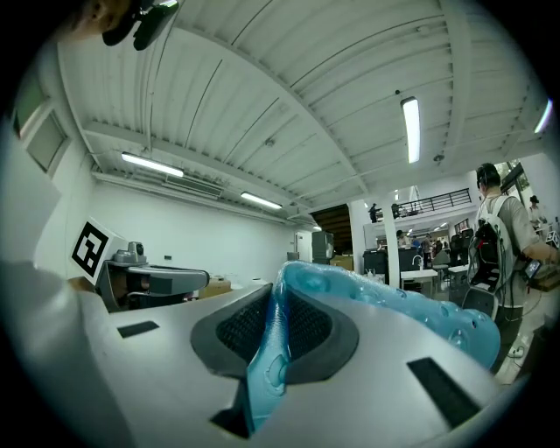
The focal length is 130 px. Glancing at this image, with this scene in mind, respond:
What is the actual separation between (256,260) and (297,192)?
8.071 feet

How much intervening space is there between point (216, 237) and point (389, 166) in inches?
174.53

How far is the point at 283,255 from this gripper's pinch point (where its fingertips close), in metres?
4.966

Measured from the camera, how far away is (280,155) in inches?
81.80

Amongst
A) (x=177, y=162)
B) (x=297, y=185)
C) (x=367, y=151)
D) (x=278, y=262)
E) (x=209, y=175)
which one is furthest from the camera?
(x=278, y=262)

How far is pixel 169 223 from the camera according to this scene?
2652mm

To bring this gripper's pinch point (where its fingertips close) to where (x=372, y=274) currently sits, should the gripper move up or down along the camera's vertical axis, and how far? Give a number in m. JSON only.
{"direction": "down", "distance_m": 0.991}

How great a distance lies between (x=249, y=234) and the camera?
413.4cm

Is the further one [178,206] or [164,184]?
[178,206]

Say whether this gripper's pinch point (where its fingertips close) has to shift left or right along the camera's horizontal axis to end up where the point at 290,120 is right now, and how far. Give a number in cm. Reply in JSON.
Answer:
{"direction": "right", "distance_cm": 13.7}

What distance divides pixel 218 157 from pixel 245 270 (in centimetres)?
315.3

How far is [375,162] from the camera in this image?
2.036m

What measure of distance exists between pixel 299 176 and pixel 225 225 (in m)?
2.456

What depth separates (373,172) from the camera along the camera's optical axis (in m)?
2.344

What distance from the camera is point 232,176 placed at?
2.307 m

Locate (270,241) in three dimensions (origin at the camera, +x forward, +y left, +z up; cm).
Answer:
(463.8, 32.3, -73.6)

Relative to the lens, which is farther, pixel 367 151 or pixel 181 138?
pixel 367 151

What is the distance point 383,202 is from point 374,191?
365 mm

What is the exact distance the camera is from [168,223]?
8.663 feet

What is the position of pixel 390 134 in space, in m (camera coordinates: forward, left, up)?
(1.385, -1.627, 1.279)

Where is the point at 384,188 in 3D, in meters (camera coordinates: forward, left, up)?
(2.574, -2.451, 0.767)

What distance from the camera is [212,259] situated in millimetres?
3219

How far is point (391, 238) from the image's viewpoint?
226.2 centimetres

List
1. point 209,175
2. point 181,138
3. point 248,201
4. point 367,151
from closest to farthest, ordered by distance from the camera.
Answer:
1. point 181,138
2. point 367,151
3. point 209,175
4. point 248,201

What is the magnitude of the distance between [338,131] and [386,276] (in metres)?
3.059

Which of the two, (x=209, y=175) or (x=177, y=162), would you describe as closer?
(x=177, y=162)

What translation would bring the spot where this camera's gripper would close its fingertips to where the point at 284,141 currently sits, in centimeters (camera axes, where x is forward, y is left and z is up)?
(168.1, -8.0, 124.3)
